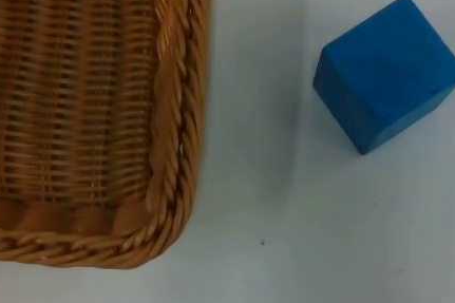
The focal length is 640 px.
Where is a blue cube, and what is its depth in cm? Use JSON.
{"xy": [387, 72], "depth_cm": 30.8}
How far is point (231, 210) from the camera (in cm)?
34.8
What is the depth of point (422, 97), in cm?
30.6
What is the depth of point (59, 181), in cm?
34.0
